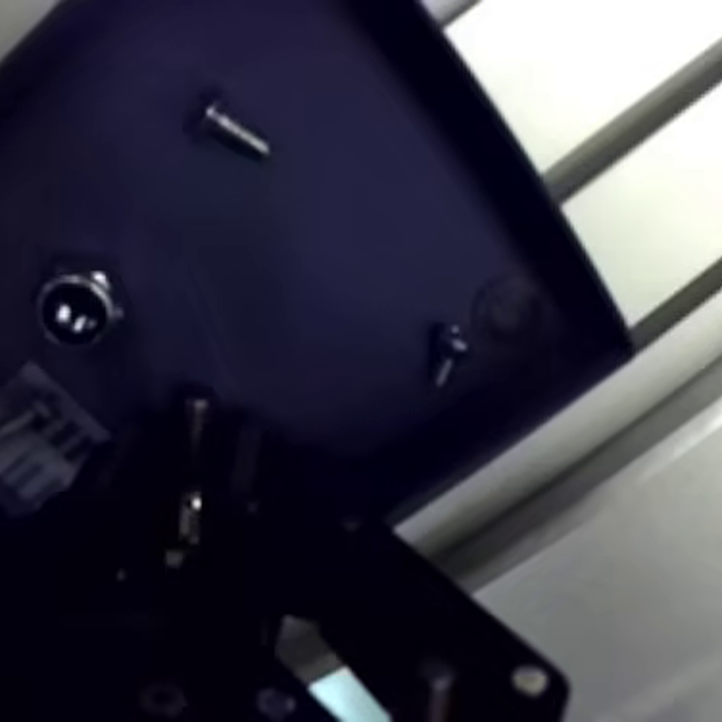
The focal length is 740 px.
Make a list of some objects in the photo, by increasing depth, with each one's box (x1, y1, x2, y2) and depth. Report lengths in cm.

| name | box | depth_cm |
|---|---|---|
| silver metal screw | [513, 664, 549, 699] | 9.2 |
| silver metal screw | [202, 100, 271, 159] | 13.6 |
| shiny metal dome nut | [36, 271, 125, 348] | 15.5 |

